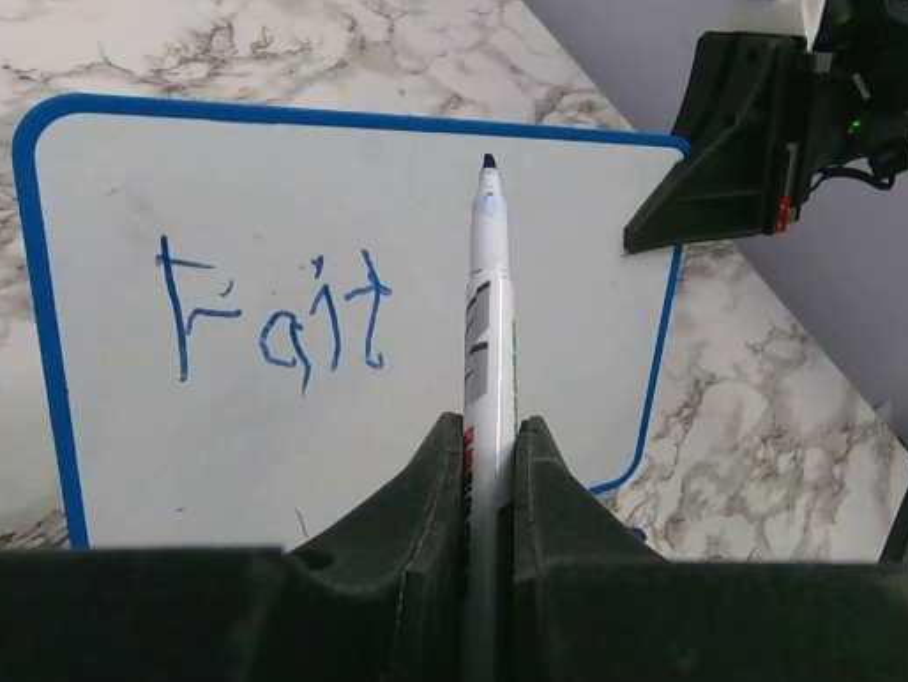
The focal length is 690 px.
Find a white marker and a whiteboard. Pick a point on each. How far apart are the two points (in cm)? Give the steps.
White marker: at (491, 386), depth: about 12.7 cm
Whiteboard: at (248, 271), depth: about 25.8 cm
Offset in the image plane: about 10.4 cm
Depth offset = 25.8 - 12.7 = 13.1 cm
Straight-line distance = sqrt(offset in the image plane^2 + depth offset^2) = sqrt(10.4^2 + 13.1^2) = 16.7 cm
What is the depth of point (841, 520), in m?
0.569
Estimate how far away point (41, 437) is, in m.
0.315
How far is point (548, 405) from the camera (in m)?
0.371
